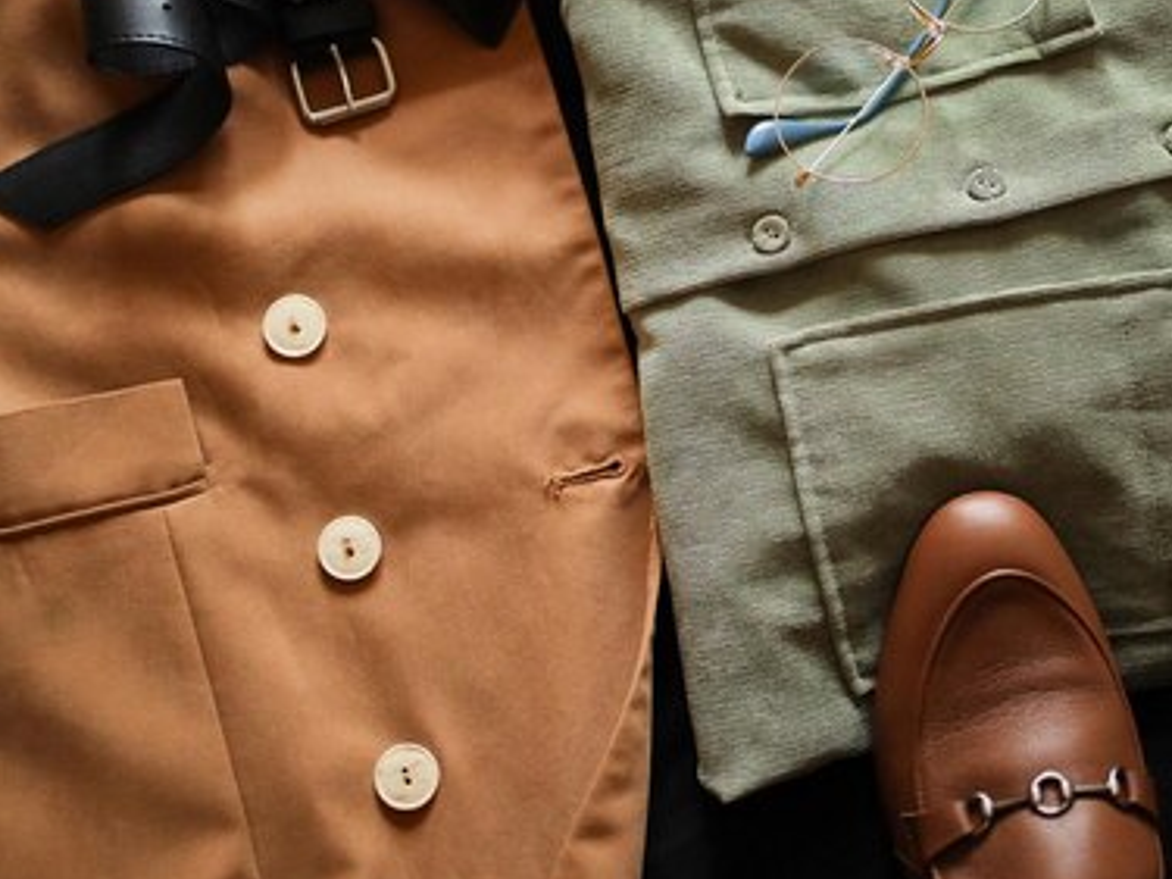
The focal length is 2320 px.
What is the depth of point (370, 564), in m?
0.803
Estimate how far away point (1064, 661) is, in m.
0.825
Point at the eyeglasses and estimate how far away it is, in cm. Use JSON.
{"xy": [882, 79], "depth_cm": 83.4}
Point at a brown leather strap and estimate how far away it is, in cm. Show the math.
Location: (1032, 799)
Opposite edges: (898, 836), (1154, 780)
Size in the image = √((1154 - 898)² + (836 - 780)²) = 262 px
True size ≈ 9.2 cm
Distance = focal length · true size / size in the image = 2320 · 9.2 / 262 = 81.5 cm
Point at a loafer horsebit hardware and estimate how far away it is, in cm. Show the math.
Location: (1048, 799)
Opposite edges: (967, 814), (1126, 783)
Size in the image = √((1126 - 967)² + (814 - 783)²) = 162 px
True size ≈ 5.7 cm
Distance = focal length · true size / size in the image = 2320 · 5.7 / 162 = 81.6 cm
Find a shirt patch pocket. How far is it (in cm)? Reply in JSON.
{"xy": [1014, 433], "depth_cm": 81.7}
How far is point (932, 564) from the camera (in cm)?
81.4
